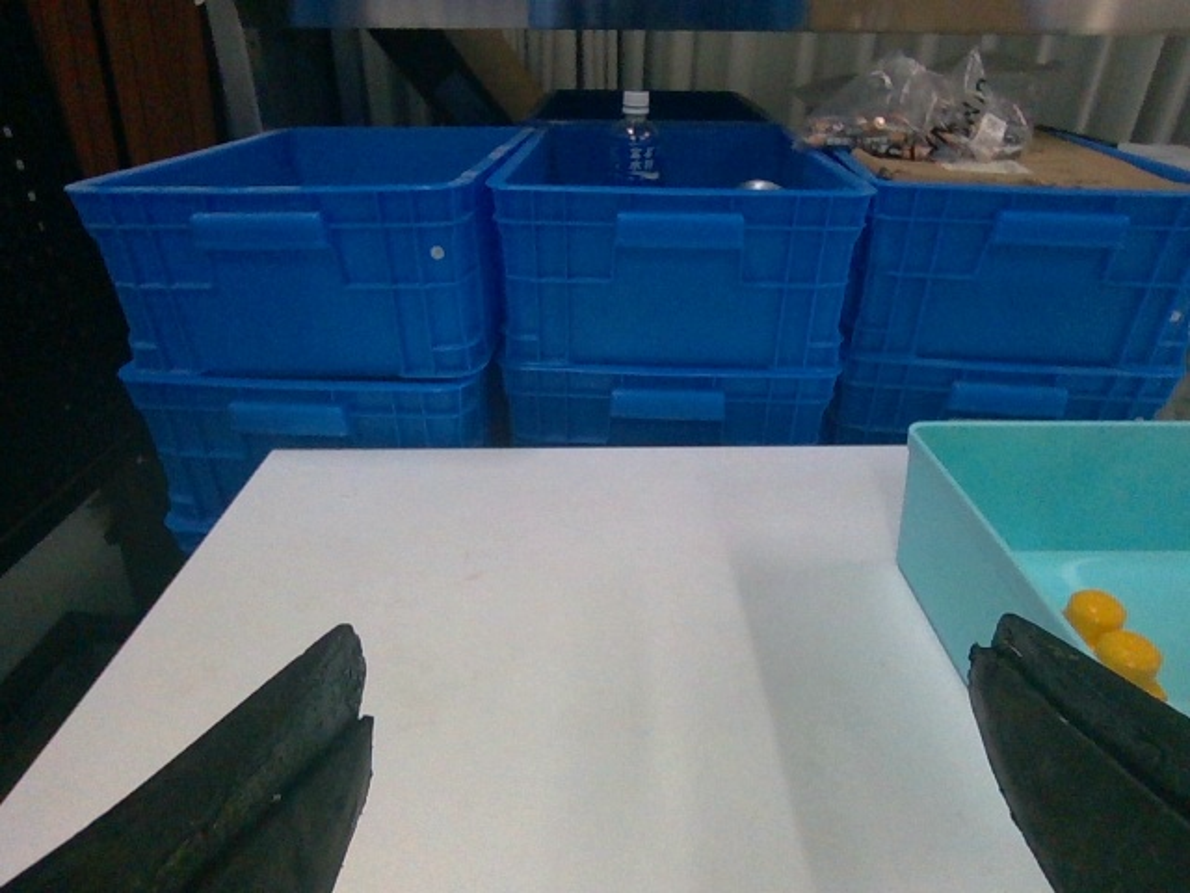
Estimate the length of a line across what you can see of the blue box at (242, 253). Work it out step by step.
True size: about 31.2 cm
Edges: (103, 253), (497, 253)
Size in the image = 497 - 103 = 394 px
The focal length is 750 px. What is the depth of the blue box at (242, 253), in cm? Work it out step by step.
Depth = focal length * true size / size in the image = 750 * 31.2 / 394 = 59.4 cm
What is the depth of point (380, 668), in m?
0.425
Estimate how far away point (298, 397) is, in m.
0.639
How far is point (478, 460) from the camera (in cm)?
63.1
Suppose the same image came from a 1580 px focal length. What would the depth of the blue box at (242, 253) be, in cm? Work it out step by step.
Depth = focal length * true size / size in the image = 1580 * 31.2 / 394 = 125.1 cm
